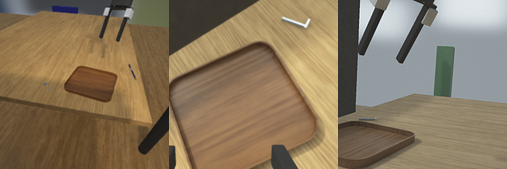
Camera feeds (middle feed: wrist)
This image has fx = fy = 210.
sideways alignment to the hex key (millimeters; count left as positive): -137
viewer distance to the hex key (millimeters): 383
